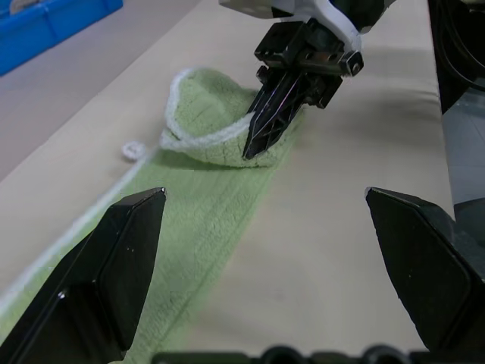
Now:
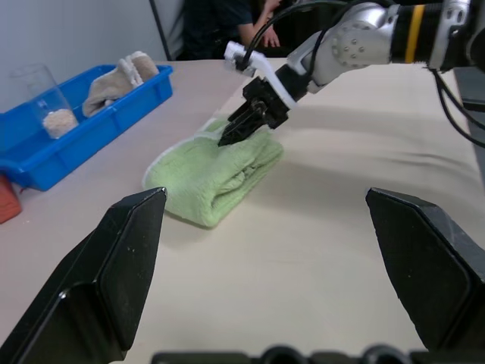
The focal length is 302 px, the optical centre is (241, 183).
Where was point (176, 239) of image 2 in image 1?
[114, 151]
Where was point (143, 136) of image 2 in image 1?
[85, 47]
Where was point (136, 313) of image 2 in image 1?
on the gripper
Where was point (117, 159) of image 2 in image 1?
[51, 69]
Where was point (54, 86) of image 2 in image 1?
out of view
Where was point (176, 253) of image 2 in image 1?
[113, 165]
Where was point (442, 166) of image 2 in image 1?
[405, 91]
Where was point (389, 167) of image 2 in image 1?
[351, 90]
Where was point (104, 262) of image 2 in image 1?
on the gripper
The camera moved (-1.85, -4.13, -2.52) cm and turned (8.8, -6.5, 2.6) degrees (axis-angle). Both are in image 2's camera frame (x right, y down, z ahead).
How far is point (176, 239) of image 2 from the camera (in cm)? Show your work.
In image 1: (114, 151)
Lens distortion: small
Without the rotation = (114, 151) rotated by (-8.8, 6.5, -2.6) degrees = (153, 203)
Disparity in y = 203 - 239 = -36 px
Pixels from centre = 203 - 183 = 20 px
Depth = (focal length * move down - pixels from centre * move ahead) / disparity = (302 * (-4.13) - 20 * (-2.52)) / (-36) = (-1247.26 - (-50.4)) / (-36) = -1196.86 / (-36) = 33.2 cm
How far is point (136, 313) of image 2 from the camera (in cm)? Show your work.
In image 1: it moves with the camera, so can't triangulate
Depth ≈ 7.3 cm
